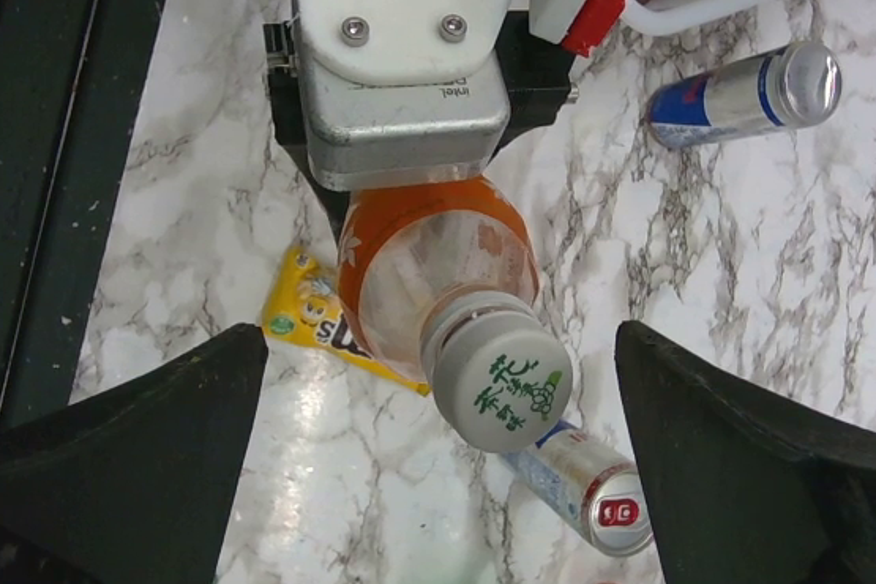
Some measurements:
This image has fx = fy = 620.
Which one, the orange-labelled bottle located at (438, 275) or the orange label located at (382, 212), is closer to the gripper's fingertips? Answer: the orange-labelled bottle
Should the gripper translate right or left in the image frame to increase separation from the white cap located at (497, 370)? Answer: left
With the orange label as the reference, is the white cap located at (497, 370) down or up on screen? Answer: down
